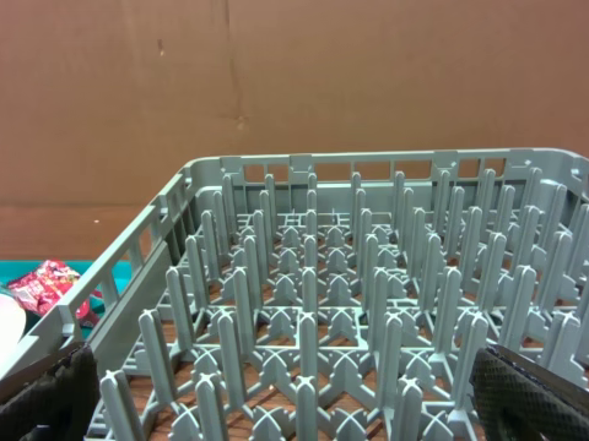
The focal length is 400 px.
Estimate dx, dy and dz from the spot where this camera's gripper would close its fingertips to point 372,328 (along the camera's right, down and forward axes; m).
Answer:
(0.065, 0.053, 0.229)

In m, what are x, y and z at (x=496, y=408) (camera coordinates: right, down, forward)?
(0.043, 0.041, 0.086)

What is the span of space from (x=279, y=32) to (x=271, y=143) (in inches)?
6.01

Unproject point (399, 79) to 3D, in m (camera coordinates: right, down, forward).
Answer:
(0.143, -0.193, 0.543)

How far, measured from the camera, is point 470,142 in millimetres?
569

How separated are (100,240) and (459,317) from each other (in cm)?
47.3

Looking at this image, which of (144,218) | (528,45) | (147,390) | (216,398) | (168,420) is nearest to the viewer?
(216,398)

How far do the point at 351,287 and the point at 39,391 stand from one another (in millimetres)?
356

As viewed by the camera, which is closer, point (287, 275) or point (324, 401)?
point (324, 401)

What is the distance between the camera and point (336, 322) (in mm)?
351

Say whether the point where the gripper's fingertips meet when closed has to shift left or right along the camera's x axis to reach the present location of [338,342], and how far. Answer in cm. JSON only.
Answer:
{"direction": "right", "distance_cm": 4.0}

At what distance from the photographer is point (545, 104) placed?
54.0cm

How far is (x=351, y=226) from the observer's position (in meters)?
0.522

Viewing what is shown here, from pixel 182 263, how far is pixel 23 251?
0.279 meters

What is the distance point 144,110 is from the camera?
1.933 ft

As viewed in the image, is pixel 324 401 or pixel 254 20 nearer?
pixel 324 401

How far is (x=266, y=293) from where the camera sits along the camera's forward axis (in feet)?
1.361

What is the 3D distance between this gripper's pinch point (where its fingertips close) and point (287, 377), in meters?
0.222

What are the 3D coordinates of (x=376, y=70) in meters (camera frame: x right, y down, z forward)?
(0.111, -0.204, 0.540)

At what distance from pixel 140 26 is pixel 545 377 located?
61.0 cm

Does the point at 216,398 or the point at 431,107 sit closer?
the point at 216,398

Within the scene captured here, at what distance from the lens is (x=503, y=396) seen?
84mm

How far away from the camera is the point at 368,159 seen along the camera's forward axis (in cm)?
52.6

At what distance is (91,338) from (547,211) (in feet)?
1.727

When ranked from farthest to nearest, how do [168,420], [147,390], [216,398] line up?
[147,390], [168,420], [216,398]

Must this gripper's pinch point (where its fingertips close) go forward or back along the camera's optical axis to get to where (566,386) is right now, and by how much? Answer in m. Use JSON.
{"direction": "back", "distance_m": 0.024}

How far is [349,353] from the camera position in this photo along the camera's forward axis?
0.318 m
